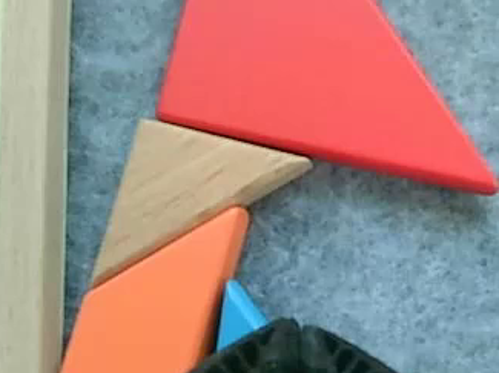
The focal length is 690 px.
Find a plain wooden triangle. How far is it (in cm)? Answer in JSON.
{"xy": [185, 174], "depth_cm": 13.2}
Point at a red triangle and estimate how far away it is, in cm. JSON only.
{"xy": [287, 59], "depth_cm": 13.4}
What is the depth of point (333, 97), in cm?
13.2
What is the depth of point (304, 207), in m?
0.139
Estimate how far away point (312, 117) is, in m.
0.132
